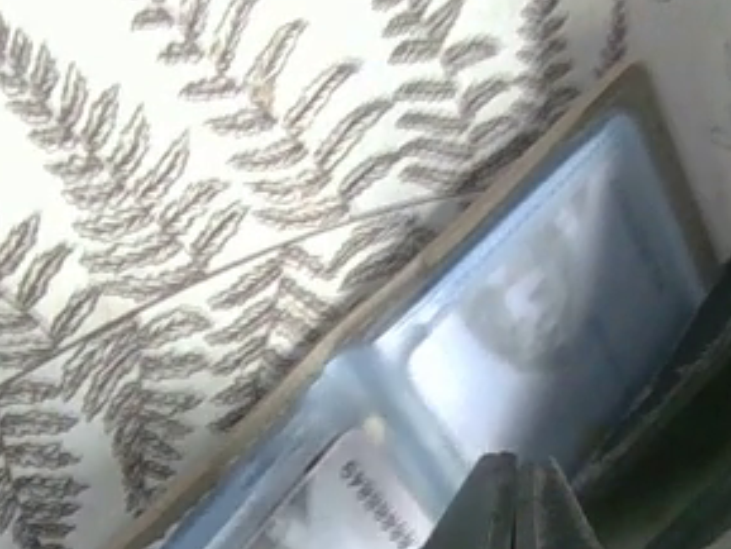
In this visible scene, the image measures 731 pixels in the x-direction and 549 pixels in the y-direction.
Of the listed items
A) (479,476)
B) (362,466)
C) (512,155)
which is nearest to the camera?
(479,476)

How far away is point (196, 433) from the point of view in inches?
5.89

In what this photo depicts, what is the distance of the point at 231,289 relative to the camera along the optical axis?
5.95 inches

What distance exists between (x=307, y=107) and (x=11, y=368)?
5.2 cm

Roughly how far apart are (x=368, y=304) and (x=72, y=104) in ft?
0.17

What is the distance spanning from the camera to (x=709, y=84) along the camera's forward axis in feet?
0.69

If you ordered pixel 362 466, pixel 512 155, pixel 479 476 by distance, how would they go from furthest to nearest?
pixel 512 155 → pixel 362 466 → pixel 479 476

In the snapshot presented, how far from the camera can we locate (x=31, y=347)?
0.14m

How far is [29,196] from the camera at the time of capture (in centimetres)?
13.5

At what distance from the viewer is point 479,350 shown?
16.6 centimetres

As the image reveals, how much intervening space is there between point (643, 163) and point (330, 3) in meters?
0.06

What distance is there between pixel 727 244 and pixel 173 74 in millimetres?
123

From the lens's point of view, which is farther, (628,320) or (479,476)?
(628,320)

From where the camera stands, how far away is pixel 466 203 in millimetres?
175

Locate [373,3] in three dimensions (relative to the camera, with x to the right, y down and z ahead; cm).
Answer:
(0.2, -3.9, 16.2)

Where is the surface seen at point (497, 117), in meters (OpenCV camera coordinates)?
(0.022, -0.025, 0.177)

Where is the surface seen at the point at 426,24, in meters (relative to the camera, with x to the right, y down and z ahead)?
(0.010, -0.038, 0.168)

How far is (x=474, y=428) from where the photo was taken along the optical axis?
0.17m

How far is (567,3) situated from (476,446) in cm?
7.7

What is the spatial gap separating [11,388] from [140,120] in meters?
0.04

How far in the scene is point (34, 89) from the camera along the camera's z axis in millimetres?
135

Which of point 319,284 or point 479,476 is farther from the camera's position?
point 319,284
